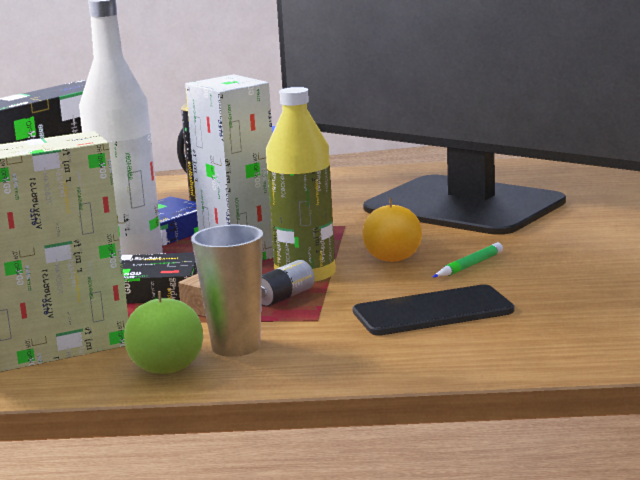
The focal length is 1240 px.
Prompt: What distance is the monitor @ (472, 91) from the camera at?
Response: approx. 152 centimetres

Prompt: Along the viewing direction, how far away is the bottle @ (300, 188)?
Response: approx. 131 centimetres

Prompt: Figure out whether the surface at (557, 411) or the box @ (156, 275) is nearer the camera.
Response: the surface at (557, 411)

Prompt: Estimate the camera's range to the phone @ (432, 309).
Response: approx. 123 centimetres

